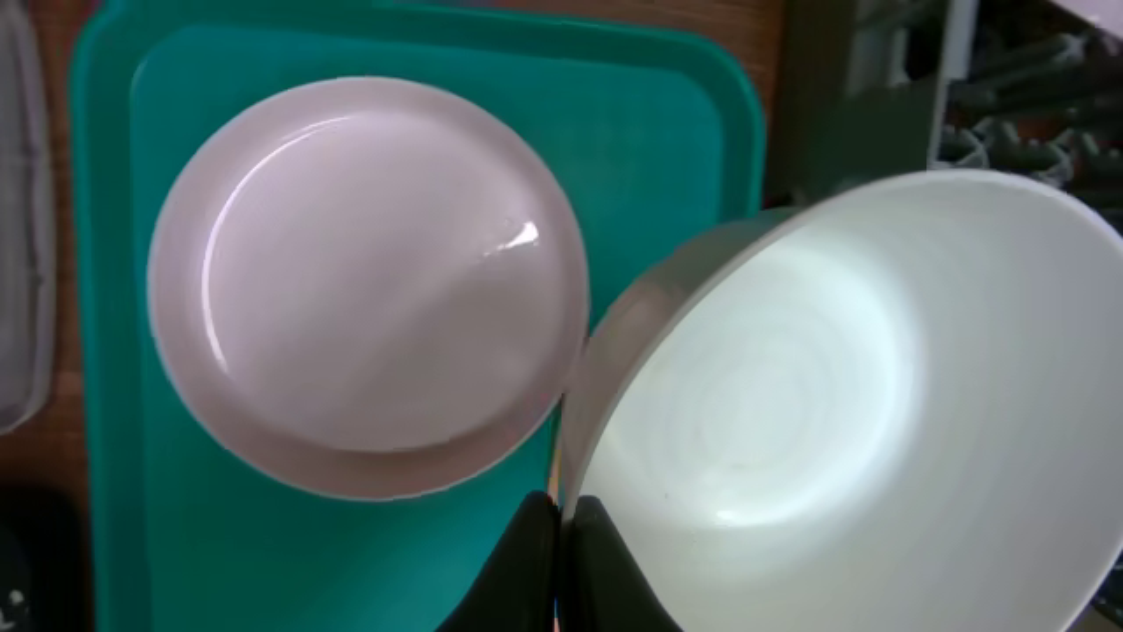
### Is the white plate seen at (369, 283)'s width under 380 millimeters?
yes

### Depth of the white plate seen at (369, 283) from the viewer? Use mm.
264 millimeters.

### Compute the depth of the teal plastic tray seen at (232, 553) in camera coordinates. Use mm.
Depth: 273 millimeters.

